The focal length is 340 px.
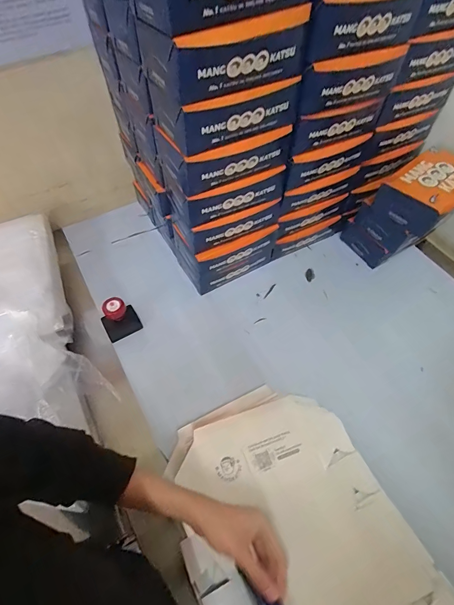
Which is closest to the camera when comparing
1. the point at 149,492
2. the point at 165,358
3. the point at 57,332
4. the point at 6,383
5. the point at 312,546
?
the point at 149,492

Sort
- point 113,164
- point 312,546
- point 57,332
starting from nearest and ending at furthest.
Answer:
point 312,546
point 57,332
point 113,164

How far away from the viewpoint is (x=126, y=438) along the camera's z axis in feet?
1.83

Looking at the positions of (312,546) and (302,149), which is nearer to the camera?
(312,546)

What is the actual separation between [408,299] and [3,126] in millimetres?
862

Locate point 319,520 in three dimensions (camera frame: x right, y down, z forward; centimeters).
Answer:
(13.3, 31.1, 48.9)

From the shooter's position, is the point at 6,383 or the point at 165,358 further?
the point at 165,358

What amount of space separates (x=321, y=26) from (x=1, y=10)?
501mm

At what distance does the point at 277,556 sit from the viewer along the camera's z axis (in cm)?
37.5

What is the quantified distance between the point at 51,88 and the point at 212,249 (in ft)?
1.39

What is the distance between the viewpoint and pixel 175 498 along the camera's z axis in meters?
0.40

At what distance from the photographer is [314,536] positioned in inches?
18.88

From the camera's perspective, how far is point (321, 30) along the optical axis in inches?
15.99

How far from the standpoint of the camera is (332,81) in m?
0.46

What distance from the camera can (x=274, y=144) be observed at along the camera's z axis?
50.1 cm

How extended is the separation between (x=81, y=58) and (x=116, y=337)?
51.1cm

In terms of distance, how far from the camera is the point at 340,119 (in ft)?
1.73

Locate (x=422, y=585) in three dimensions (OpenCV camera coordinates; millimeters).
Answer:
(242, 350, 424)

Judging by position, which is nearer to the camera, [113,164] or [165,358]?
[165,358]

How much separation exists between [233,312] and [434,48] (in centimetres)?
53.4

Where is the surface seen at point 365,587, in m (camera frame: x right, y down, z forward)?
(0.174, 0.360, 0.433)

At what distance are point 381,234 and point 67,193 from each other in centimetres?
68.6

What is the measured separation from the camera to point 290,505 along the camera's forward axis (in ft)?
1.65
